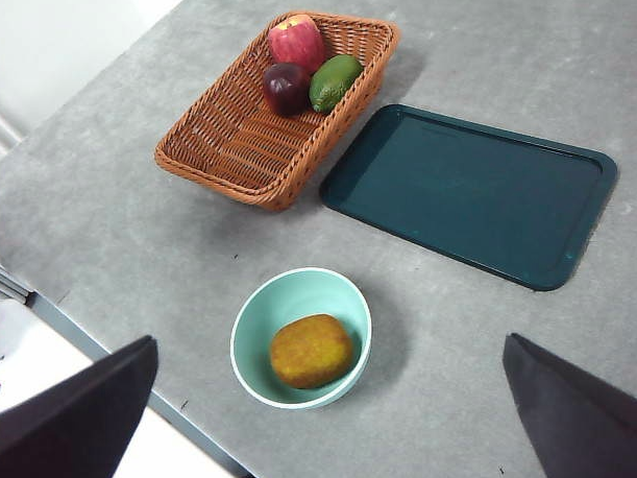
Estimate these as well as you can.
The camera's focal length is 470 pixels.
Q: does point (312,452) sit closer to the lens than the dark tray seen at (468,191) does
A: yep
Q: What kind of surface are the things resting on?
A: They are resting on a mottled grey tabletop.
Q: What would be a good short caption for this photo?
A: Fruit basket, bowl and tray on a tabletop
Q: What is the Euclidean distance between the basket seen at (229,144) and the teal bowl seen at (250,333), in centimetres? Answer in a sentence.
A: The 3D distance between the basket seen at (229,144) and the teal bowl seen at (250,333) comes to 28.2 cm.
Q: i need the depth for the teal bowl seen at (250,333)
In centimetres, please. Answer in a sentence.
A: The camera sees the teal bowl seen at (250,333) at a depth of 41.5 cm.
Q: Need depth of the basket seen at (229,144) from the camera. In centimetres, please. Answer in a sentence.
A: The image puts the basket seen at (229,144) at a depth of 60.3 cm.
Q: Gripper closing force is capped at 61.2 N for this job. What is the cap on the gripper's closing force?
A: 61.2 N
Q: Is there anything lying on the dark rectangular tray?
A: No, the tray is empty.
